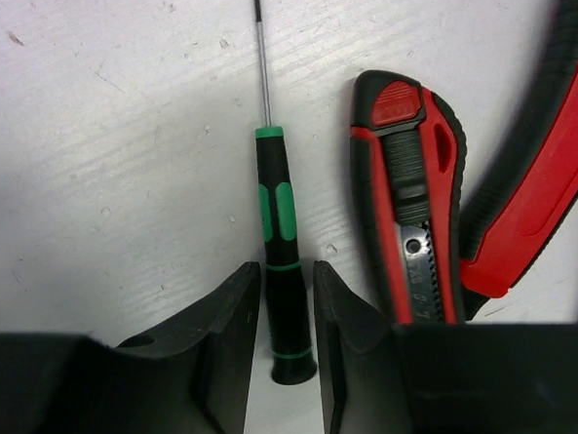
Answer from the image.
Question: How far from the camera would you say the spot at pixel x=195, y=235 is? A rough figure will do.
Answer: approx. 132 millimeters

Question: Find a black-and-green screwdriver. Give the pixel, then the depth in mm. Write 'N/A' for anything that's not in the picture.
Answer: x=281, y=217, 125 millimeters

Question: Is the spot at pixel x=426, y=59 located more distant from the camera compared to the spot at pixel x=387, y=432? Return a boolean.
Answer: true

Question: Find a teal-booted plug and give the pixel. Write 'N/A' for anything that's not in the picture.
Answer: N/A

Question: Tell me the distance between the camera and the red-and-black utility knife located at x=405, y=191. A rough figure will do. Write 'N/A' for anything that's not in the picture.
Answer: approx. 116 millimeters

